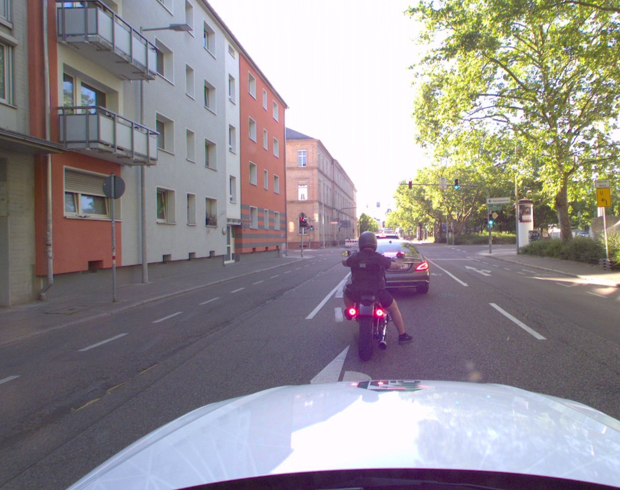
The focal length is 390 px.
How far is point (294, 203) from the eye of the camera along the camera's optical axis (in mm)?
49775

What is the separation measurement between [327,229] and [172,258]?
1585 inches

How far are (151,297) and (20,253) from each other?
2.92m

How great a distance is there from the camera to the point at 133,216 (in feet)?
46.8

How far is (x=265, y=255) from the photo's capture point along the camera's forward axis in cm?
2799

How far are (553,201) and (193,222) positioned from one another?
20.0m

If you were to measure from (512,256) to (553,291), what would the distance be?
47.7 feet

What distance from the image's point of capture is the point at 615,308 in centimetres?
690

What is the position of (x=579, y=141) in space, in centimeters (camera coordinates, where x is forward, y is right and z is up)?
(1579, 1246, 476)

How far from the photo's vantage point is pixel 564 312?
6.72 m

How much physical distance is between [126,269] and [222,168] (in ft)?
27.3

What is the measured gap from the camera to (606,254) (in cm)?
1360

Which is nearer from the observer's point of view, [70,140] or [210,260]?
[70,140]

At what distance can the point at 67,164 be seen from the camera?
459 inches

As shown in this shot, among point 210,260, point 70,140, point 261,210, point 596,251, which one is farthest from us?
point 261,210

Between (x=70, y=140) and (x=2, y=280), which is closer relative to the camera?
(x=2, y=280)

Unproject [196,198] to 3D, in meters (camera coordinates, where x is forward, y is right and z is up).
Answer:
(18.37, -4.77, 2.03)

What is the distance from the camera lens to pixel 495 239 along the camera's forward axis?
47824 mm

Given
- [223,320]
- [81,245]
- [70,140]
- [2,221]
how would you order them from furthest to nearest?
[81,245], [70,140], [2,221], [223,320]

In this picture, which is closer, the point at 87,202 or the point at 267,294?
the point at 267,294

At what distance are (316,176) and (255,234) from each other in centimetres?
2515

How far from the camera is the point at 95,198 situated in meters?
13.6

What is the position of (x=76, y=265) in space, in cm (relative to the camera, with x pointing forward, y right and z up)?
(1194, -613, -53)
